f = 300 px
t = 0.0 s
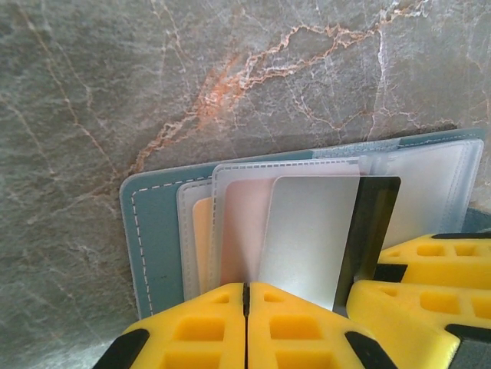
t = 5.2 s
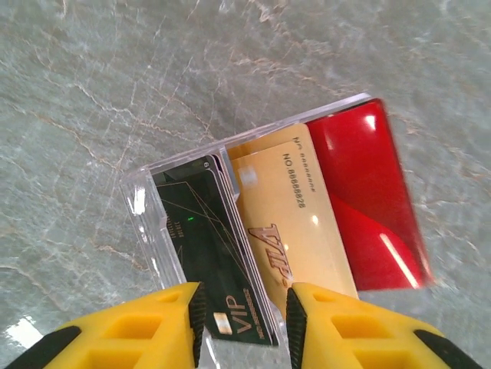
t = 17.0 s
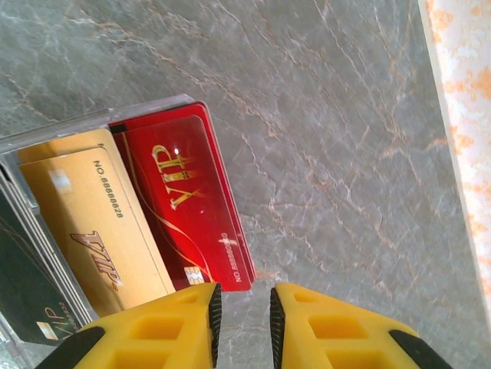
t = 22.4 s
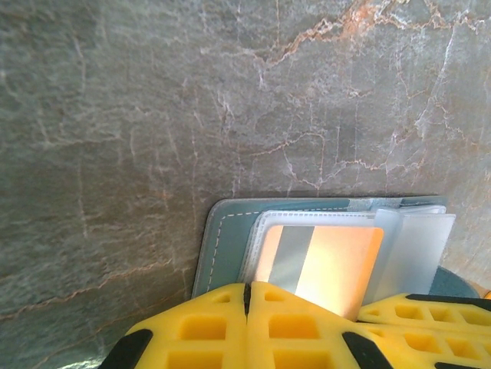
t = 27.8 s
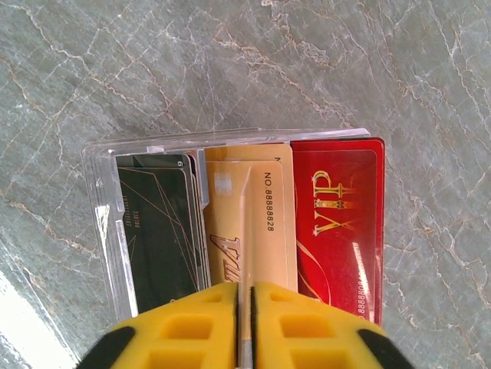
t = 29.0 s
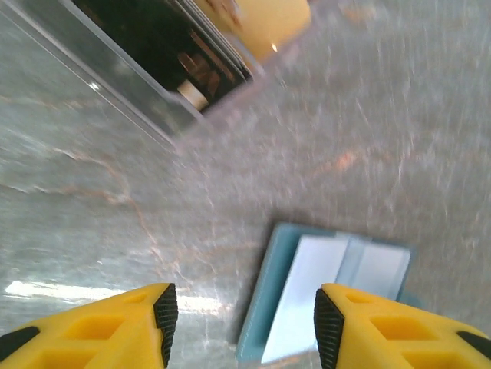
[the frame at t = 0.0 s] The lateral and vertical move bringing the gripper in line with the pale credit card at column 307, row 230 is 0.8 inches to the right and 0.6 inches up.
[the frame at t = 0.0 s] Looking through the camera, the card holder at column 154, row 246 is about 3.2 inches away.
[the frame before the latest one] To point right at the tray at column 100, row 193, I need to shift 2.9 inches to the left and 0.1 inches up.
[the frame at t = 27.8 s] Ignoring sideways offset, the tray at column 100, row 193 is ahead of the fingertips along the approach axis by 2.6 inches.
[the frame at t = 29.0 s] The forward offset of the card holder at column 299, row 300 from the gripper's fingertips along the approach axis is 3.8 inches.
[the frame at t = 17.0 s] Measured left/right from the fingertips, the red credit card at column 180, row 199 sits 1.1 inches to the left.
